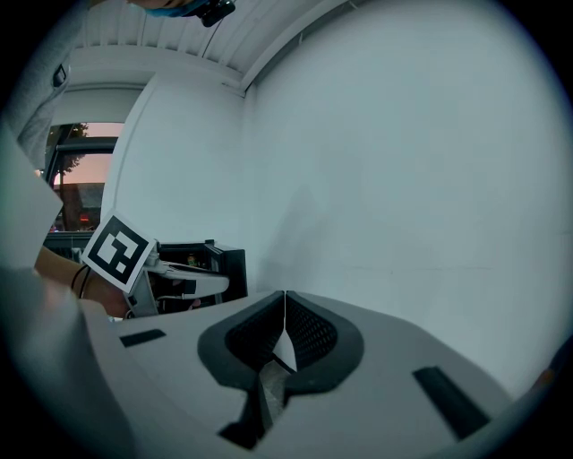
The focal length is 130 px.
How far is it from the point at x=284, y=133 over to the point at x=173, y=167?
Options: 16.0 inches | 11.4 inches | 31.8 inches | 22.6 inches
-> 31.8 inches
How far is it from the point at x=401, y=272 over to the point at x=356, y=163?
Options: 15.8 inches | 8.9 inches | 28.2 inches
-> 15.8 inches
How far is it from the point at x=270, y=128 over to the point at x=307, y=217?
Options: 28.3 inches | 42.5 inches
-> 28.3 inches
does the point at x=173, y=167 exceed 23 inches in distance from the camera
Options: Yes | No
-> Yes
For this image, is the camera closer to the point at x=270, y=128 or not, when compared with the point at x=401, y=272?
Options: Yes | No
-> No
